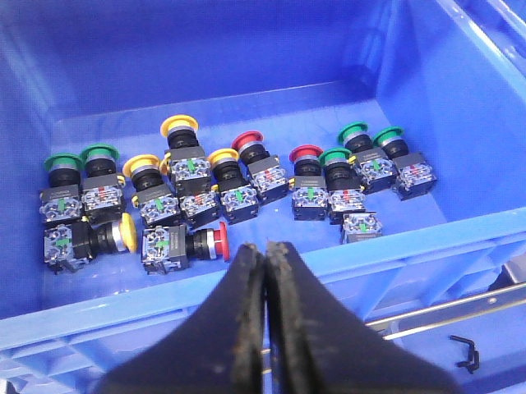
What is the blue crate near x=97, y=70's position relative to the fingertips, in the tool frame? 6.8 inches left / 1.2 inches up / 13.9 inches forward
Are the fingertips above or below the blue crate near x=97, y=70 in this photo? below
